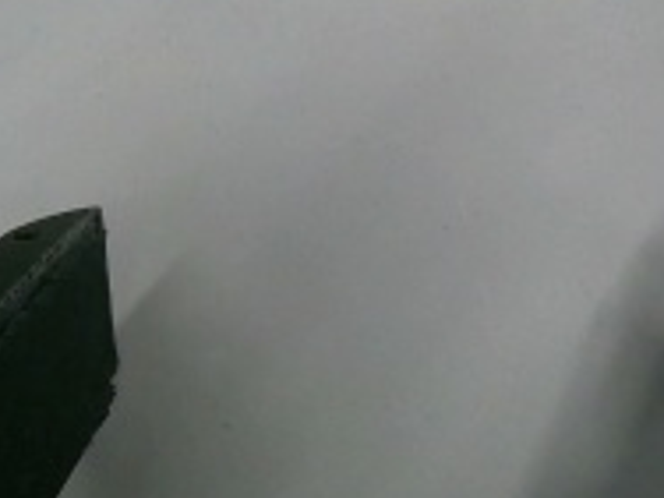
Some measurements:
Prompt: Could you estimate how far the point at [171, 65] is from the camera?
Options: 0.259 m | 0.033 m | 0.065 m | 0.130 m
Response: 0.130 m

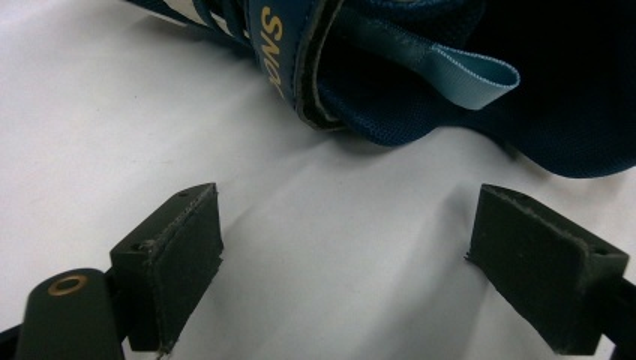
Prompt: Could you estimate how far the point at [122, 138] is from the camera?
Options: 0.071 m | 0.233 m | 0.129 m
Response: 0.129 m

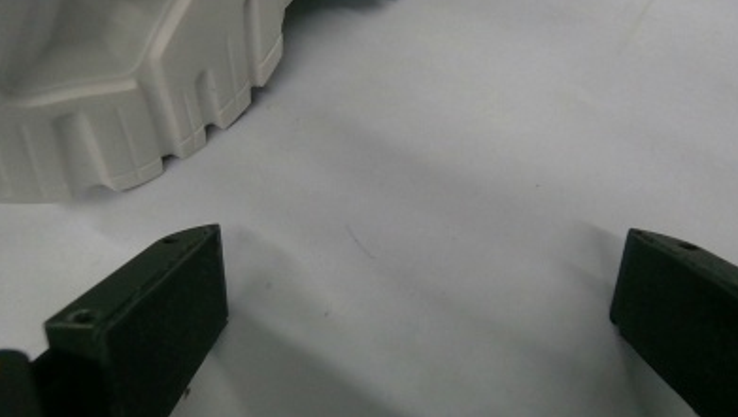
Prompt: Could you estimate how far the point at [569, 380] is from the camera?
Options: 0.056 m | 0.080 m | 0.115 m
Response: 0.115 m

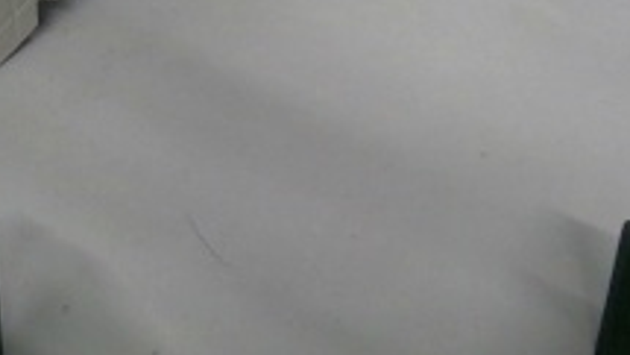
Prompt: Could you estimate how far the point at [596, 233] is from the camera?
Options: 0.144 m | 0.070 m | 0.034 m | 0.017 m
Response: 0.144 m

